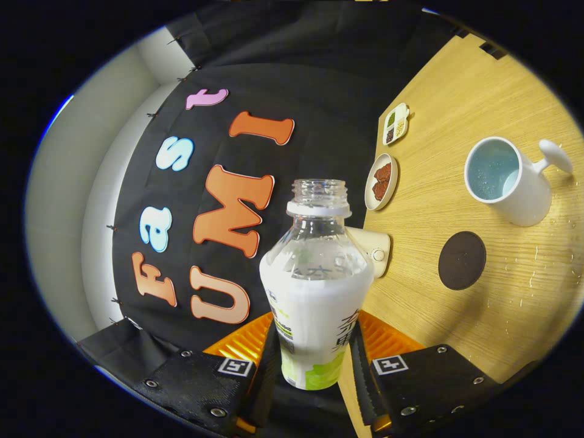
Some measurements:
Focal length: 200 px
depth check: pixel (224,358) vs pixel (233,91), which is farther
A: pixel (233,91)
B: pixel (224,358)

A: pixel (233,91)

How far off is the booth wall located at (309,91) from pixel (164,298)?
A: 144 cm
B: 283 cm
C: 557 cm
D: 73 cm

A: 144 cm

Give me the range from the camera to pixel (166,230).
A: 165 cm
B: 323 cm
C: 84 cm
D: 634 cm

C: 84 cm

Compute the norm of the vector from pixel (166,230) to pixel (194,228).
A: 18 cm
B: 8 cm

A: 18 cm

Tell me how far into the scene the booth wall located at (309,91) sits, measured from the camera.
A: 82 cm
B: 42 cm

A: 82 cm

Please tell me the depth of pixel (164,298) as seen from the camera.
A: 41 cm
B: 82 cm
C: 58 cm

B: 82 cm

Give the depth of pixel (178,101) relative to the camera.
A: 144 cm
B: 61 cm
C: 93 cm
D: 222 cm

C: 93 cm

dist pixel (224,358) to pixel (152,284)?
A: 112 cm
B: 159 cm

A: 112 cm

